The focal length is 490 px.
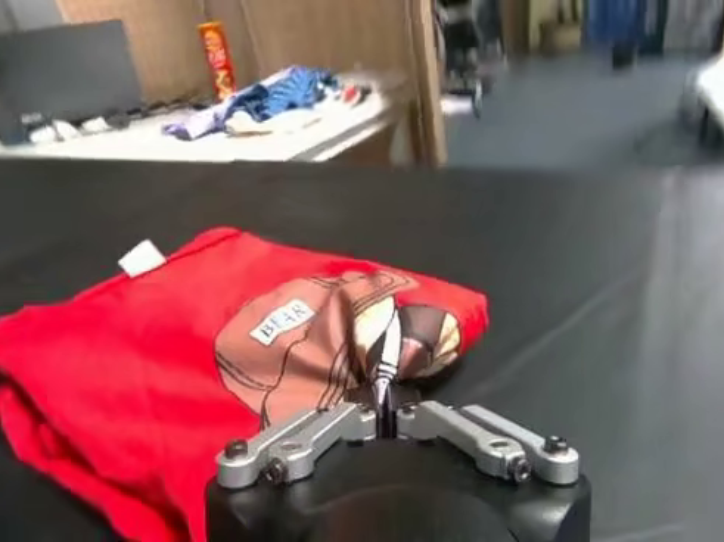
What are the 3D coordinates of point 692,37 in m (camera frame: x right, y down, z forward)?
(3.252, -2.299, 4.814)

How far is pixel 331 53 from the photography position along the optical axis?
1.426 meters

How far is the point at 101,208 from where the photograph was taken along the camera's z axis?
0.634 meters

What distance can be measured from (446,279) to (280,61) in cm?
132.2

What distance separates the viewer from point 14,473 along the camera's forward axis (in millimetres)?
246

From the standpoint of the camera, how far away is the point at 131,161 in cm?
86.7

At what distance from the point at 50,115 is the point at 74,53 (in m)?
0.178

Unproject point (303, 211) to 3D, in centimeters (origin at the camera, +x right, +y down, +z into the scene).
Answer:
(-6.2, -6.3, 51.3)

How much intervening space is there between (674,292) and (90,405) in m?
0.333

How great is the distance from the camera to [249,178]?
644mm

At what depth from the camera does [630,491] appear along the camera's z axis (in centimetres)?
19.1

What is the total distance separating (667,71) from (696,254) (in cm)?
524.5

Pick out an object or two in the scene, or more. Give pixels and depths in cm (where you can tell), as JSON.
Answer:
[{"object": "cloth", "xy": [162, 368], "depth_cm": 24.7}, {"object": "small white neck tag", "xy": [142, 257]}]

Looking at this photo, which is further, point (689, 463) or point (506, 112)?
point (506, 112)

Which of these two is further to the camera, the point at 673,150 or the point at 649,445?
the point at 673,150

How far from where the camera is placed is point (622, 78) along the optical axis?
4.574 m

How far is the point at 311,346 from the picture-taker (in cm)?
24.0

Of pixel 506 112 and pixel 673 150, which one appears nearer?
pixel 673 150
